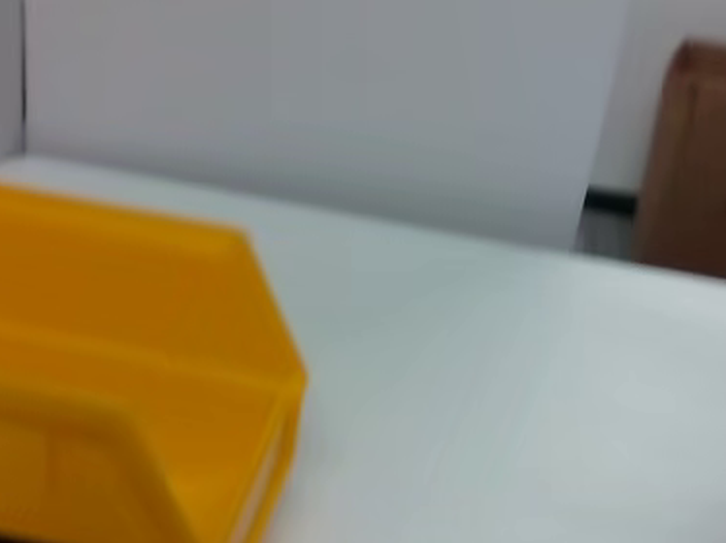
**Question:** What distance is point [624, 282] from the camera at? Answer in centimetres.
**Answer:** 75.6cm

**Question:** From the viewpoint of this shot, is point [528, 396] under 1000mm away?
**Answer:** yes

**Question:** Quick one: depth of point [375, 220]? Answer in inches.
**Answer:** 31.5in

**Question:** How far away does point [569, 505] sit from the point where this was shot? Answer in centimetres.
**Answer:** 53.5cm

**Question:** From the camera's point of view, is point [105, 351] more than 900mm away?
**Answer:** no

